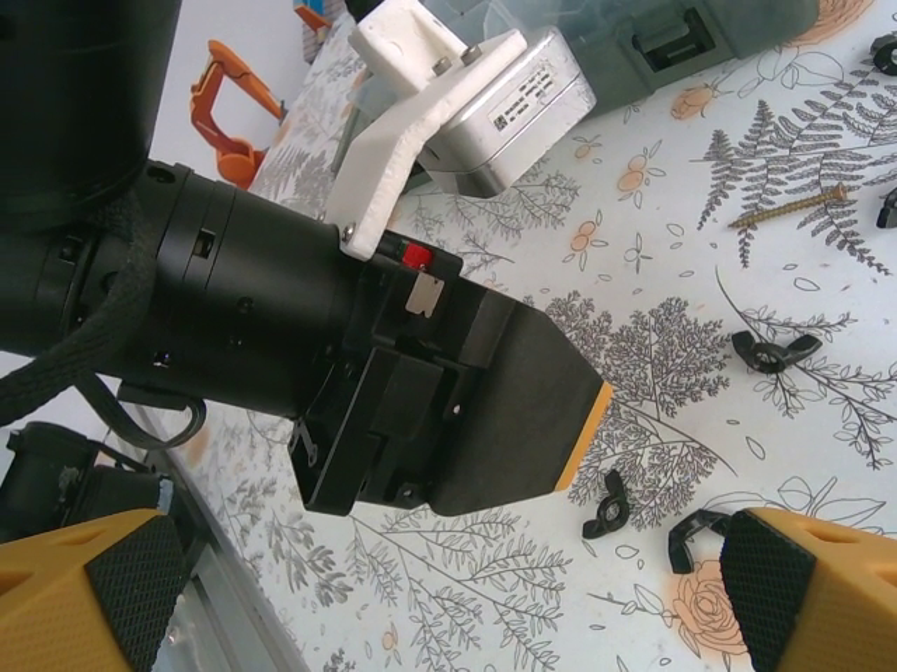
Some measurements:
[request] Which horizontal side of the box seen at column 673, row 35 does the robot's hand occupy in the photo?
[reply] left
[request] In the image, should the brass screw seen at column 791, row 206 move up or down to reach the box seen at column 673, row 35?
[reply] up
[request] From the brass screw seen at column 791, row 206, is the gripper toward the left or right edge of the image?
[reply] left
